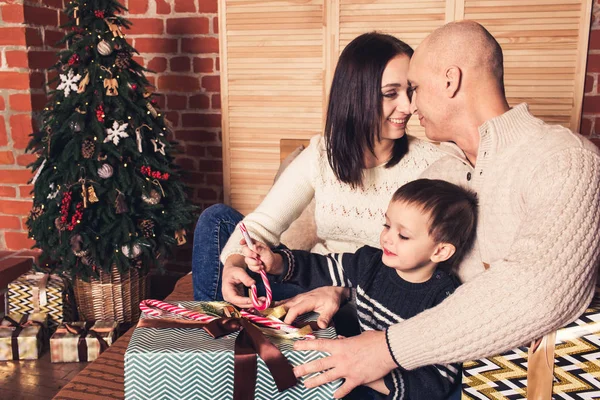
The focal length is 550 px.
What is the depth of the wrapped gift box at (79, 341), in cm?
246.5
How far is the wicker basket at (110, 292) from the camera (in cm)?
265.8
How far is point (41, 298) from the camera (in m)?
2.62
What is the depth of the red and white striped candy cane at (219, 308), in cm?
124.9
